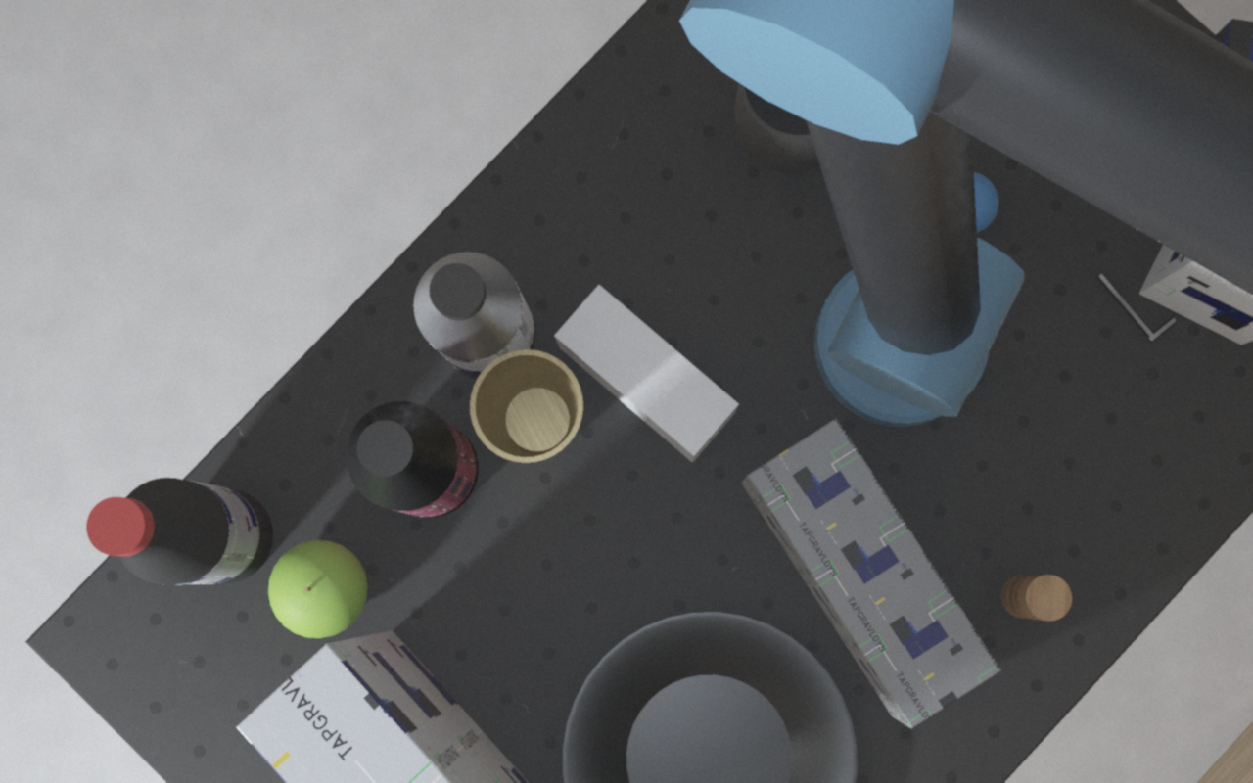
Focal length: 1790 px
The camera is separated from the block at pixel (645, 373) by 1082mm.
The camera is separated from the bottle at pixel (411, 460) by 962mm.
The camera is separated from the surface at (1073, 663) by 1120mm.
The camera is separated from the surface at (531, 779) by 1120mm.
